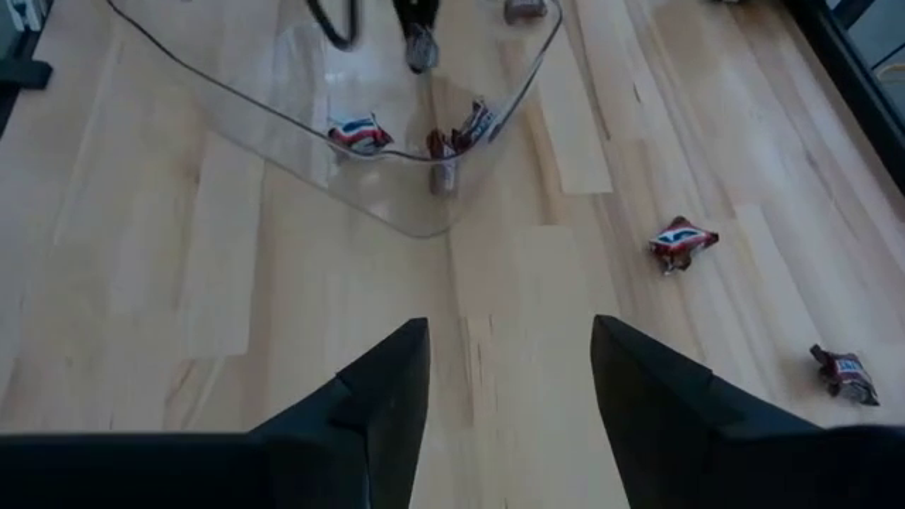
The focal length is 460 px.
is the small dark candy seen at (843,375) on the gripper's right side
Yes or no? Yes.
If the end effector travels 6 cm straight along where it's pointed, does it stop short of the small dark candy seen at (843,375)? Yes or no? Yes.
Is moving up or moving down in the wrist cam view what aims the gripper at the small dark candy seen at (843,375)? down
